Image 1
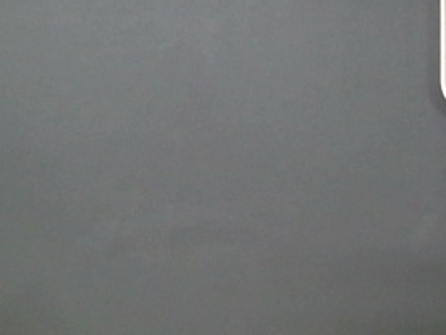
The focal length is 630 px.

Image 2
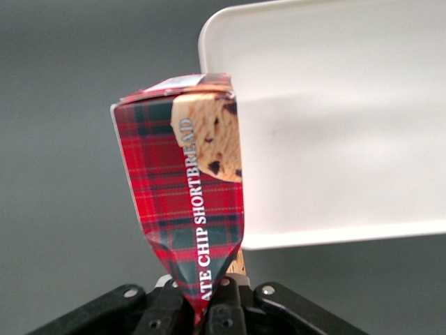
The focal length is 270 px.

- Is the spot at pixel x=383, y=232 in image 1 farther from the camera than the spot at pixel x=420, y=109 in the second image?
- Yes
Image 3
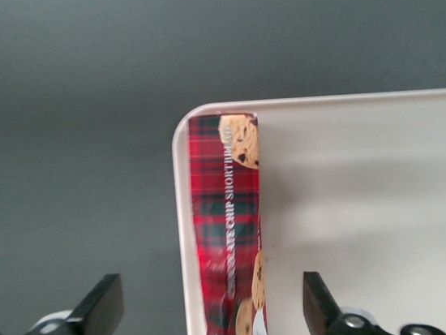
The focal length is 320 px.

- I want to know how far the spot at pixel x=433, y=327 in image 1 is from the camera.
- 573 mm
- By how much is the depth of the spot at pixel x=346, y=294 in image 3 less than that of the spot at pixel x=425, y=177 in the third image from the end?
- 329 mm
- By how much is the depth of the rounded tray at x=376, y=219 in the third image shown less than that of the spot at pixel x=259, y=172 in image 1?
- 362 mm
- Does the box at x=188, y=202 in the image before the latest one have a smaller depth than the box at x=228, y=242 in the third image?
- Yes
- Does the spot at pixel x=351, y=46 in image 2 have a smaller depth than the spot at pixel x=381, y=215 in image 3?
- No
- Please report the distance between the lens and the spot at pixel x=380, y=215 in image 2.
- 321 mm
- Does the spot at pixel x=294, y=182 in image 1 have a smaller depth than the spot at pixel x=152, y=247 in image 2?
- No
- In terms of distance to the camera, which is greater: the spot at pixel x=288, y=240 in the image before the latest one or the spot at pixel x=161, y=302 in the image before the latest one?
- The spot at pixel x=288, y=240 in the image before the latest one
